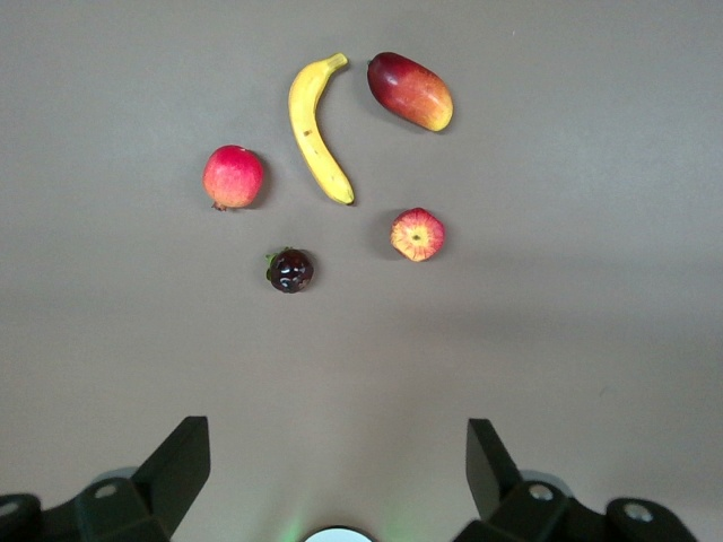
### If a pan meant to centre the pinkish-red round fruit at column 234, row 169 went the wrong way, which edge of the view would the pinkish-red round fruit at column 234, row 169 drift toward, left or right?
Left.

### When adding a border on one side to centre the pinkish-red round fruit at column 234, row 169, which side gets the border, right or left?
Left.

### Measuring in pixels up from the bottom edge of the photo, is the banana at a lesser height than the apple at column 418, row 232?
No.

